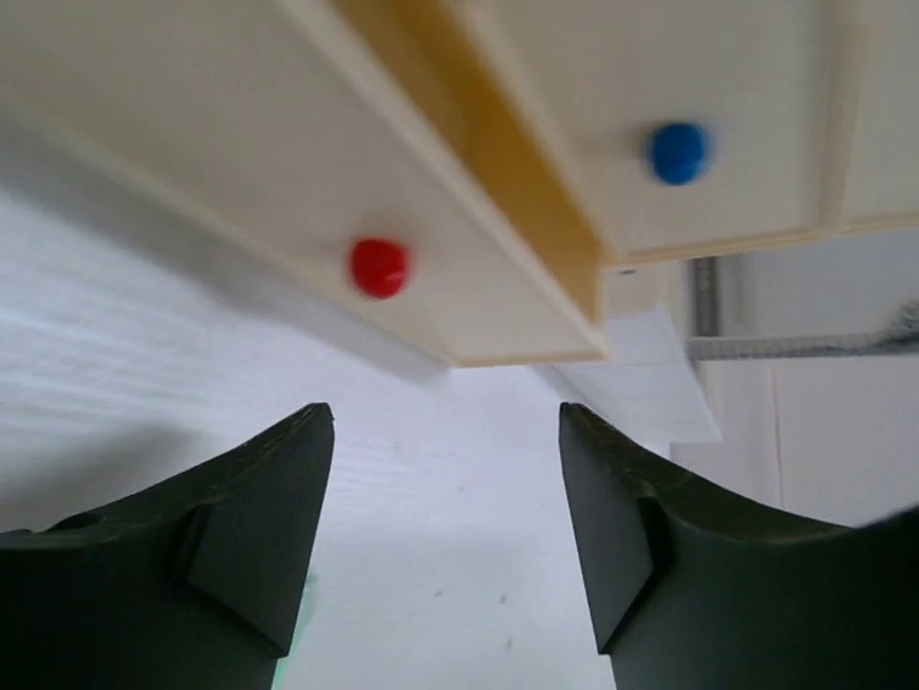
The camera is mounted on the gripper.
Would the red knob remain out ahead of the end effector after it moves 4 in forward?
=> No.
